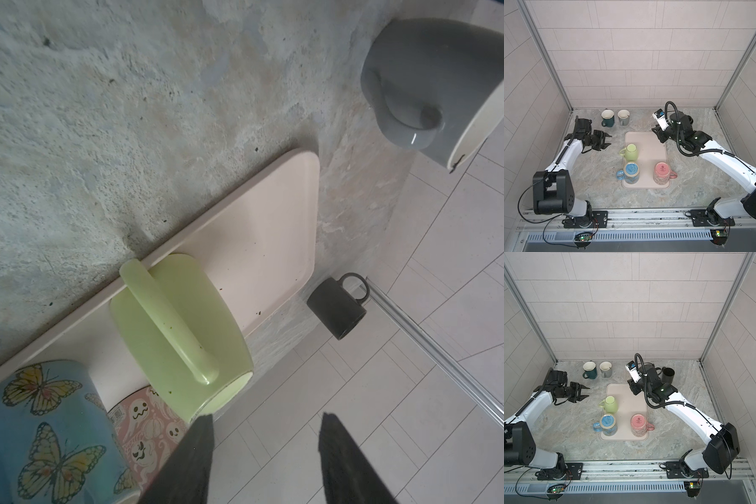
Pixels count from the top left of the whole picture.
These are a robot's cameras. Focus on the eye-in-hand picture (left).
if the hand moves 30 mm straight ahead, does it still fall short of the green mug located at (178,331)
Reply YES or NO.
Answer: YES
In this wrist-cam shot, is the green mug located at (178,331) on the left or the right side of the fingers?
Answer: left
